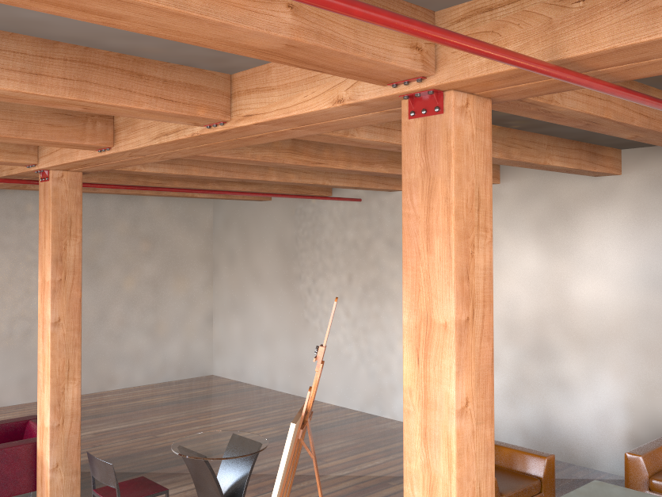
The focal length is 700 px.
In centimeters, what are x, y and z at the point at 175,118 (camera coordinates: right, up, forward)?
(-87, 73, 388)

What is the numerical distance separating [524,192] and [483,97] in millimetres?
5297

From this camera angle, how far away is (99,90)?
342 cm

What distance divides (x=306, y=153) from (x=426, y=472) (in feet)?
12.3

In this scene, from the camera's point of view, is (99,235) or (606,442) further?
(99,235)

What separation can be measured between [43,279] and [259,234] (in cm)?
577

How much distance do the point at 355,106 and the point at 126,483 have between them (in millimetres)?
3296

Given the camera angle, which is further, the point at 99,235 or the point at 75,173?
the point at 99,235

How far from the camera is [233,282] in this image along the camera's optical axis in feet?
40.8

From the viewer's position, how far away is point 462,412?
3025 millimetres

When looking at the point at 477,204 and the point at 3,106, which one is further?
the point at 3,106

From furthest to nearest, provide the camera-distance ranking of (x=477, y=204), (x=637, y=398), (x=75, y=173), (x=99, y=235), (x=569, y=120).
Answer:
(x=99, y=235) > (x=637, y=398) > (x=75, y=173) > (x=569, y=120) > (x=477, y=204)

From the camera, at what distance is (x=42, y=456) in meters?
6.32

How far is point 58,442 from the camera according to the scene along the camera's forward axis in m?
6.26

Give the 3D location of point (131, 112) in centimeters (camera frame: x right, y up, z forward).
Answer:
(-106, 72, 370)

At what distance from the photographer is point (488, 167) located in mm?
3158

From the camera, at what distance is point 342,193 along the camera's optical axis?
10.4m

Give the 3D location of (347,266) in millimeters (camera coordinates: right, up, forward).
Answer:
(237, -266, 10346)

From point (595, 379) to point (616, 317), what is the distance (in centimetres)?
72

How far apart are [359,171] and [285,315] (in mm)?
4975

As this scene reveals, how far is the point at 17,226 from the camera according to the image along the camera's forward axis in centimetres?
1051

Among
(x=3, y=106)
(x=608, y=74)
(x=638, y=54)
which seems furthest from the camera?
(x=3, y=106)

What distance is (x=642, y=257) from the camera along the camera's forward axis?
7.22 metres
